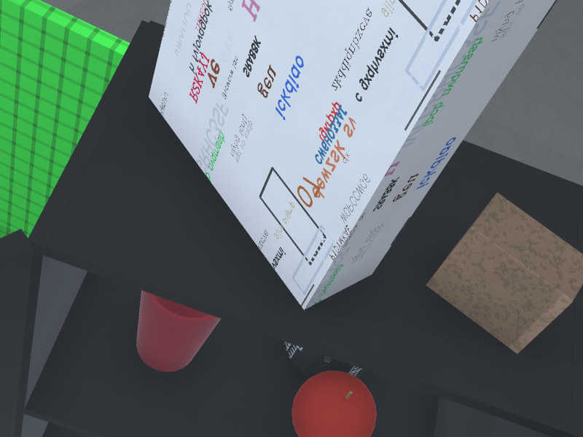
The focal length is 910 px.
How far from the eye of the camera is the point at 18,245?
0.53 m

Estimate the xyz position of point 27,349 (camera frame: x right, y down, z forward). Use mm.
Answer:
(-187, 93, 645)

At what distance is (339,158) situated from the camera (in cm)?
47.9

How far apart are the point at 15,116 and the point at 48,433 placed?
384 mm

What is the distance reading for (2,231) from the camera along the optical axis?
4.282ft

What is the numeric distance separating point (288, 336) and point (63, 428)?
51.0 cm

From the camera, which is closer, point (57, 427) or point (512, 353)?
point (512, 353)

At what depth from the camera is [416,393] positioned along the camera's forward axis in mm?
838

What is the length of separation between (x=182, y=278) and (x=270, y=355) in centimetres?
28.3

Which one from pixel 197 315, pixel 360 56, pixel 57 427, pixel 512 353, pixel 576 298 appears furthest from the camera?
pixel 57 427

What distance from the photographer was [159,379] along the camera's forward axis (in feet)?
2.54

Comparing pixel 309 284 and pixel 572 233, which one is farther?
pixel 572 233

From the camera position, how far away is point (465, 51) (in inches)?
15.33

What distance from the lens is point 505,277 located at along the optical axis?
555 millimetres

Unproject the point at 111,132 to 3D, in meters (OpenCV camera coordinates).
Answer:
(-0.119, -0.057, 0.600)

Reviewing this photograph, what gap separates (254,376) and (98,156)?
0.967 feet

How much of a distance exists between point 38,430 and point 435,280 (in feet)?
1.63

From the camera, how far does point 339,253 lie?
51.4 cm

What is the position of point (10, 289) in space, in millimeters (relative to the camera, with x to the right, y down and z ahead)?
(-173, 44, 561)

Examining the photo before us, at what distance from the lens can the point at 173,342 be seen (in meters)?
0.72

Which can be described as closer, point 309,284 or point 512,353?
point 309,284

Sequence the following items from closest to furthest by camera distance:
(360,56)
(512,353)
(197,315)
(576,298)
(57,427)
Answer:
1. (360,56)
2. (512,353)
3. (576,298)
4. (197,315)
5. (57,427)

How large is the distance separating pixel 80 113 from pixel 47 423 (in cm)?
35.1
